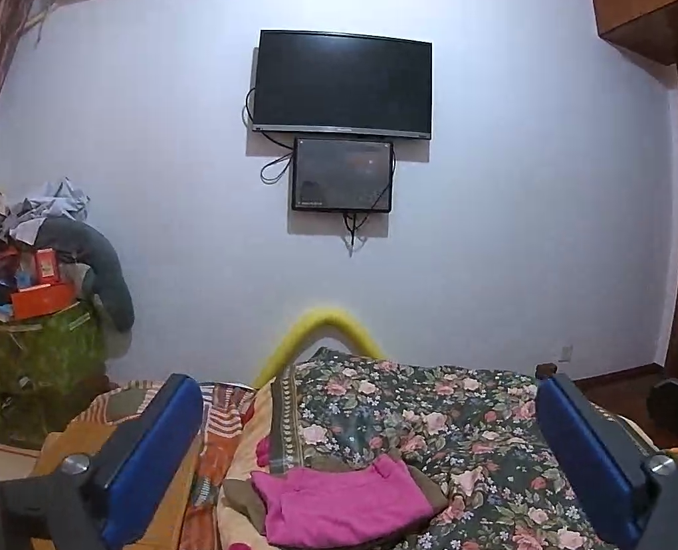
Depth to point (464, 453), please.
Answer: 2.1 feet
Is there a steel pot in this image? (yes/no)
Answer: no
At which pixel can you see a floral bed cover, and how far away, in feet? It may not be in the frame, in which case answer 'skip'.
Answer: (500, 499), 1.7 feet
